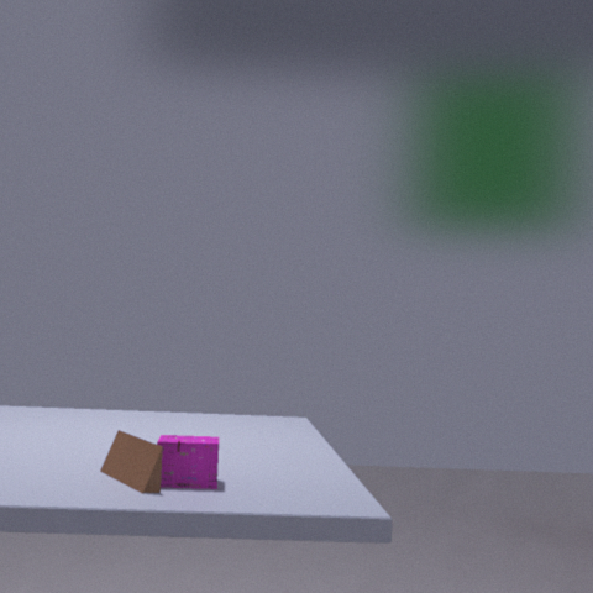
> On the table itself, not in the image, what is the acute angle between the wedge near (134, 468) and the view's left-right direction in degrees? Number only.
57
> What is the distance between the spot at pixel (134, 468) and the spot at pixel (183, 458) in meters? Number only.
0.07
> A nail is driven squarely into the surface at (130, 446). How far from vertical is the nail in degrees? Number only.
67
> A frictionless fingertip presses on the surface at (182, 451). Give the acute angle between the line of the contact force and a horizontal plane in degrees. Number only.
0
